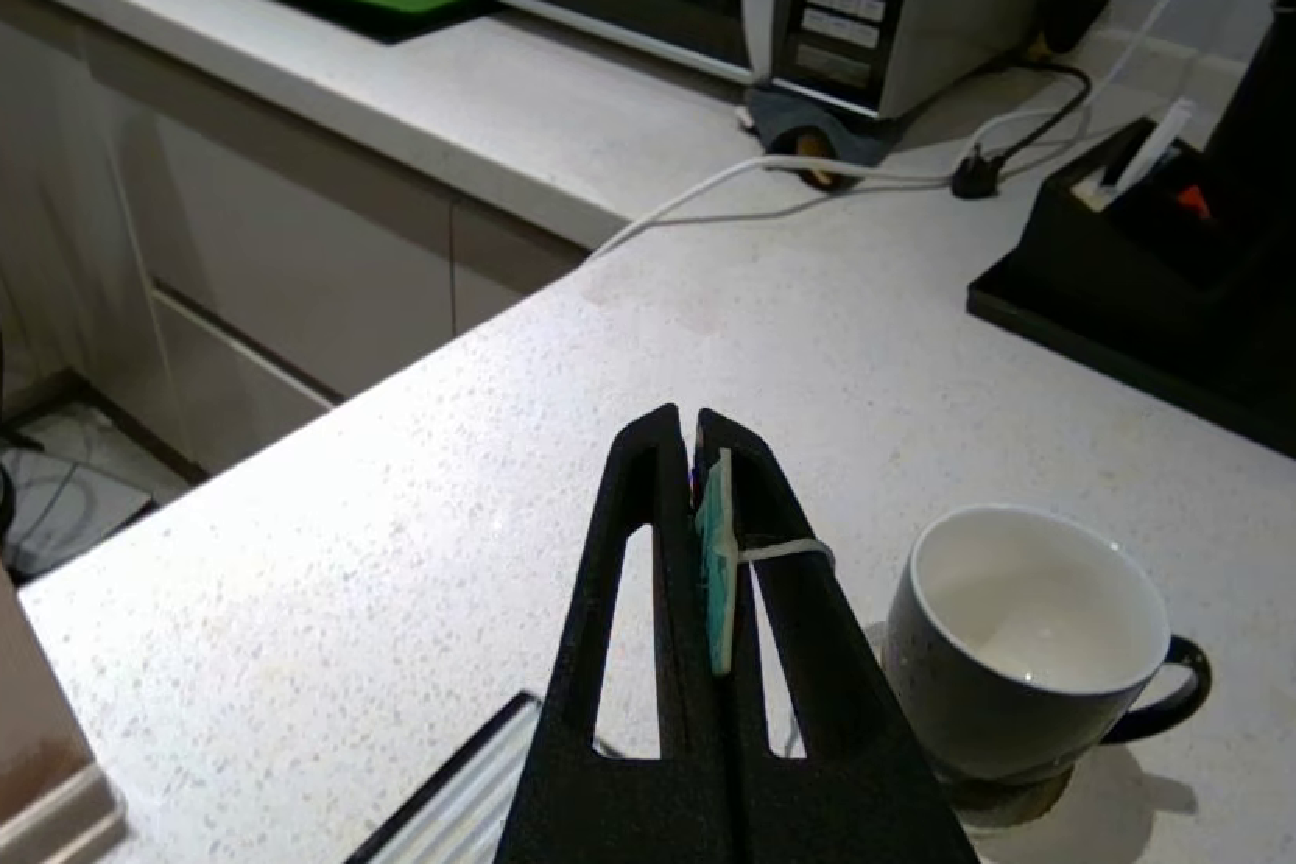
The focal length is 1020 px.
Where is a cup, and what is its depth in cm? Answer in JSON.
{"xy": [1031, 642], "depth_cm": 40.6}
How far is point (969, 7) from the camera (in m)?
0.857
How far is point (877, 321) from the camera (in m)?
0.660
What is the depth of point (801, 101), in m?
0.828
